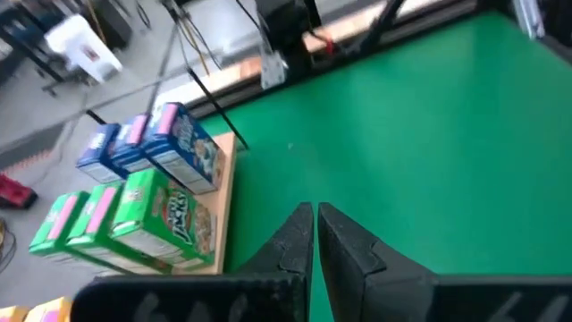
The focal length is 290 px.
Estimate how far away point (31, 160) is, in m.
2.780
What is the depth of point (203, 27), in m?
3.202
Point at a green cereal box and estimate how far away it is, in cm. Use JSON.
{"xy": [164, 224], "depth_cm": 30.3}
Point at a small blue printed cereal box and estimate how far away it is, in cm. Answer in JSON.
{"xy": [130, 159], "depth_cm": 37.4}
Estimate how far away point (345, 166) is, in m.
0.432
